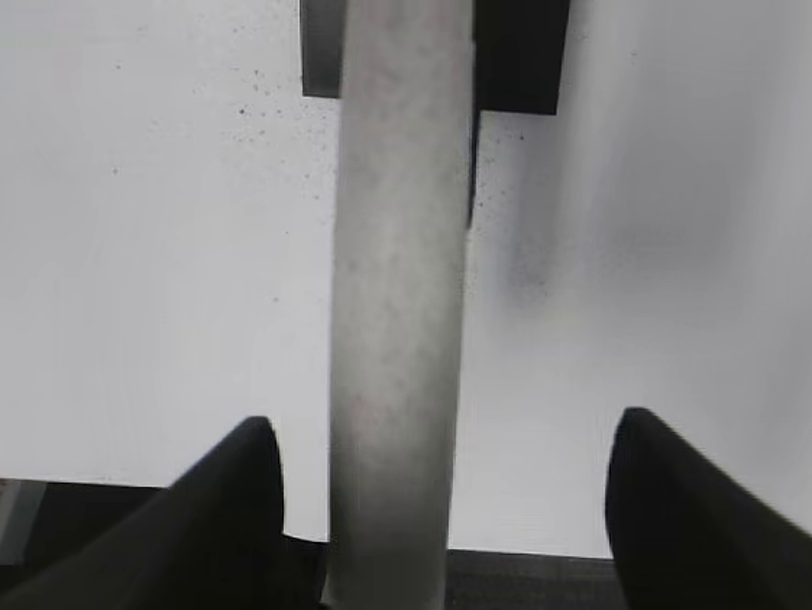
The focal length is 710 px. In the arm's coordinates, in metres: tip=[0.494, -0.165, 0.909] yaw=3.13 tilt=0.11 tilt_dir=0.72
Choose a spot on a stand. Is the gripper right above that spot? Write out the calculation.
Stand: at (520, 58)
Going straight down, the gripper lands at: (449, 470)
Error right in the picture ≈ 0.012 m
Error up in the picture ≈ 0.047 m
Picture right, in the arm's axes = (cos(yaw), sin(yaw)) = (cos(3.13), sin(3.13)) = (-1.000, 0.012)
Picture up, in the arm's axes = (-sin(yaw), cos(yaw)) = (-0.012, -1.000)
Move = error right × picture right + error up × picture up = 0.012 × (-1.000, 0.012) + 0.047 × (-0.012, -1.000) = (-0.013, -0.047) m
Target = tip + move = (0.494, -0.165) + (-0.013, -0.047) = (0.481, -0.212) m
Distance to move = √((-0.013)² + (-0.047)²) = 0.049 m
Lined up (within 0.02 m)? 0.049 ≥ 0.02, so no
